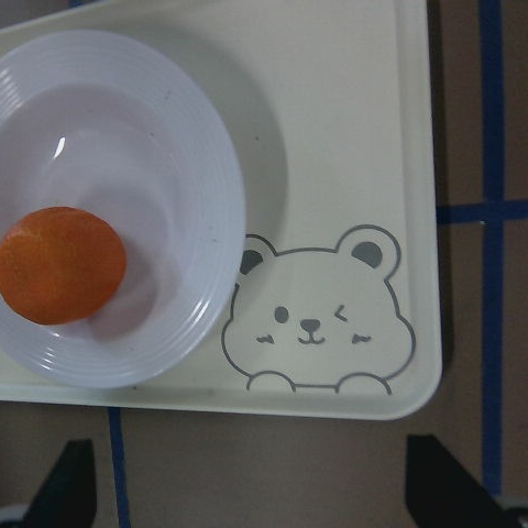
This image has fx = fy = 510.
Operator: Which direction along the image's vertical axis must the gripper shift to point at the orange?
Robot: up
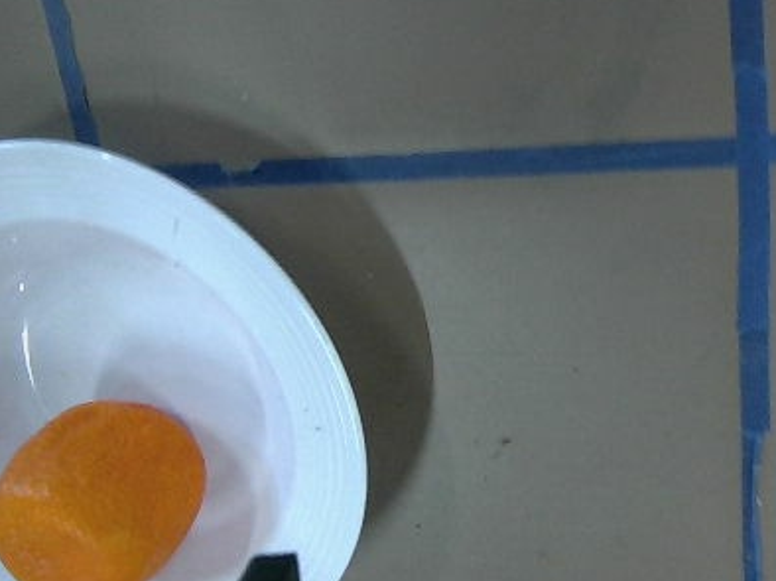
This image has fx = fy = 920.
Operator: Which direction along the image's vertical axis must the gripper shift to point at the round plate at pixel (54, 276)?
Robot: up
